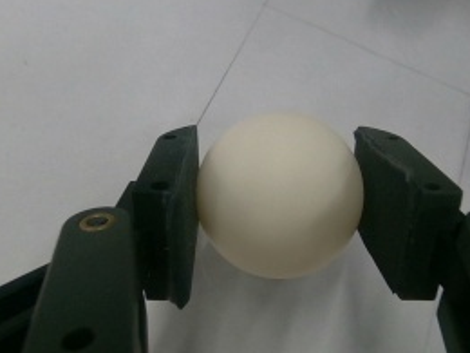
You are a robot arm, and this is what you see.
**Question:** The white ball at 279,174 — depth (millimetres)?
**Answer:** 73

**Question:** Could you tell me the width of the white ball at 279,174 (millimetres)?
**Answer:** 34

